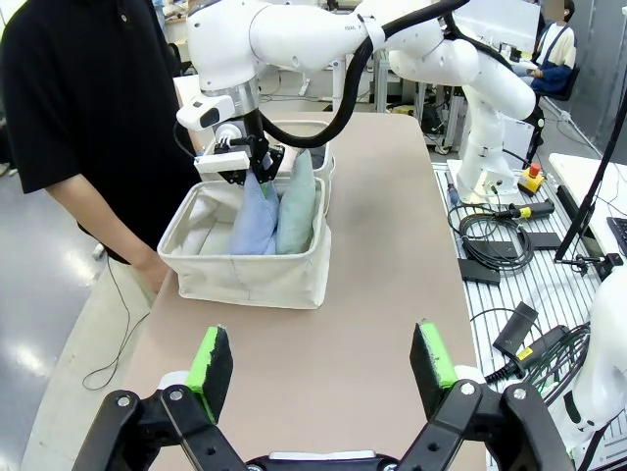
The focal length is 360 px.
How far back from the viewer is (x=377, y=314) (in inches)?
24.05

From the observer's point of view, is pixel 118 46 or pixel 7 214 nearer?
pixel 118 46

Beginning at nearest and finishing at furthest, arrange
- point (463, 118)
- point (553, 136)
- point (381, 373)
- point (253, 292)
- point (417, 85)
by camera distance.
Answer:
point (381, 373) → point (253, 292) → point (417, 85) → point (463, 118) → point (553, 136)

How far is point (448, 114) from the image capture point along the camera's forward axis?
99.60 inches

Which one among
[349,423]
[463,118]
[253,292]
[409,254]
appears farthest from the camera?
[463,118]

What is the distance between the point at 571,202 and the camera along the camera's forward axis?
979 millimetres

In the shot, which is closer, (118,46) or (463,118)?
(118,46)

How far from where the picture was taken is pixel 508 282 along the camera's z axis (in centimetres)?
81.5

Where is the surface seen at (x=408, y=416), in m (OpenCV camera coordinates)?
(0.144, 0.266, 0.476)

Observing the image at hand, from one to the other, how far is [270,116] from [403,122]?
0.460 metres

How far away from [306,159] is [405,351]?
367mm

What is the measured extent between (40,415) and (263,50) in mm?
1872

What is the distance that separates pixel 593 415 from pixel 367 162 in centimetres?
80.1

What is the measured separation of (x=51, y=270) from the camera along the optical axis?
6.373ft

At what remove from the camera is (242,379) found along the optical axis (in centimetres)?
53.3

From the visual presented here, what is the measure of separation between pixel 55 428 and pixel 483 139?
82.66 inches

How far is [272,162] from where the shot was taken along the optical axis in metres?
0.583

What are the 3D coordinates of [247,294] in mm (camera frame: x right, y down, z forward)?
(-114, 98, 614)

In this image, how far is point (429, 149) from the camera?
2.618 m

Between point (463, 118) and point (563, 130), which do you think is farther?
point (563, 130)

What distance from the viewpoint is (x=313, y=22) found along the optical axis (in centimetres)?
40.7

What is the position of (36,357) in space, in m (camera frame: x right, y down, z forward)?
(-1.536, 0.658, 1.474)

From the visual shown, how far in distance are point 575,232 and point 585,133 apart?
3458 millimetres
